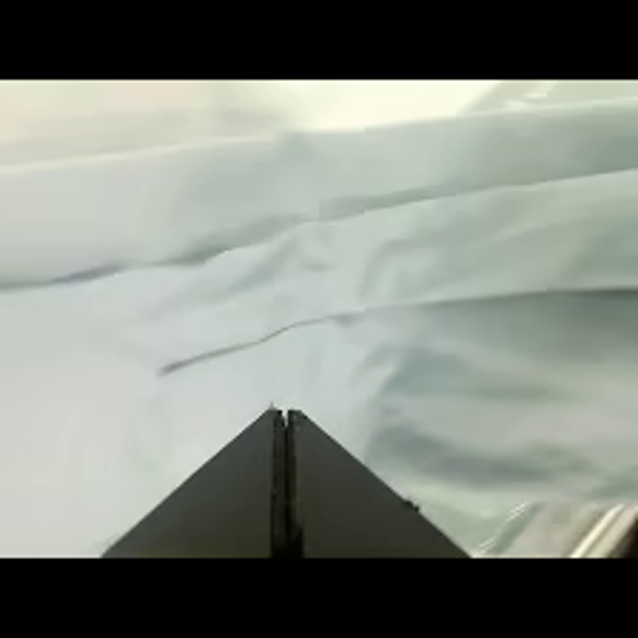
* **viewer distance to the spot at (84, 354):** 274 millimeters
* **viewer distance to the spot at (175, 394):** 300 millimeters
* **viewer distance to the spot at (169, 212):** 280 millimeters
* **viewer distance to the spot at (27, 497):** 276 millimeters
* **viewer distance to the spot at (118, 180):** 265 millimeters
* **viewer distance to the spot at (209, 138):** 283 millimeters
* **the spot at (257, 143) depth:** 295 millimeters
